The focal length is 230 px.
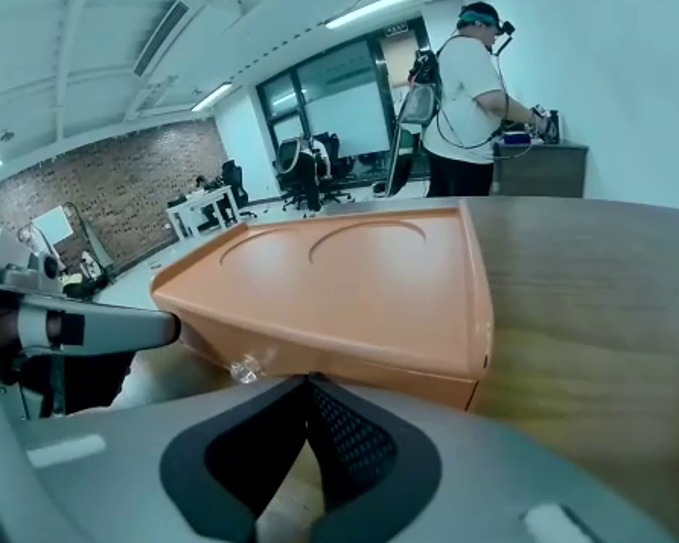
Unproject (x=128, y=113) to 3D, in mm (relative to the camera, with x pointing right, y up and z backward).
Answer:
(-3453, 2702, -2419)

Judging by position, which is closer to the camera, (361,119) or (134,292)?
(134,292)

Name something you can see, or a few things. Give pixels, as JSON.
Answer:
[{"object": "person", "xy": [475, 98]}, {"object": "small clear knob", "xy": [245, 368]}]

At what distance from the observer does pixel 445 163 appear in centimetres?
108.5

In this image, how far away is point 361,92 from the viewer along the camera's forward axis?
329.6 centimetres

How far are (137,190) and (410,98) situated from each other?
4.88 metres

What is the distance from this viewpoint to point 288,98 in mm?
3767

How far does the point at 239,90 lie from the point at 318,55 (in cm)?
185.2

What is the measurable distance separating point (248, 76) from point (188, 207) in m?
3.16

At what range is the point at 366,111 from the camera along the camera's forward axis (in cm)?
345.6

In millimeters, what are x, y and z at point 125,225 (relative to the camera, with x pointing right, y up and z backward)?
(-3982, 862, -3192)

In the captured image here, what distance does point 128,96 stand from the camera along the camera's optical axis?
2258 mm

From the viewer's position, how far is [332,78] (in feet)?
10.88

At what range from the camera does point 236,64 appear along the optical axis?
2937mm

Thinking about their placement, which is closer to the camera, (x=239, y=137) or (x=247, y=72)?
(x=247, y=72)

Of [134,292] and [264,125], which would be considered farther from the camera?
[264,125]

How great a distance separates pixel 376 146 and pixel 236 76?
3095mm

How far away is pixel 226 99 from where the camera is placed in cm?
398.1
